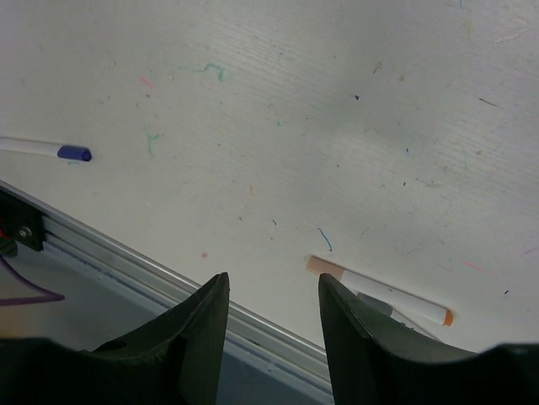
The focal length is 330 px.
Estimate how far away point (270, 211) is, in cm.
27.5
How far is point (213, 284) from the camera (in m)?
0.123
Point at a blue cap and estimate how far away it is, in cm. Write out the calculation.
Pixel: (70, 152)
Endpoints: (58, 151), (91, 155)
Apparent size = √((91 - 58)² + (155 - 151)²) = 33 px
True size ≈ 3.3 cm
Depth = focal length · true size / apparent size = 330 · 3.3 / 33 = 33.0 cm
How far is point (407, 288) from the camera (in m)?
0.269
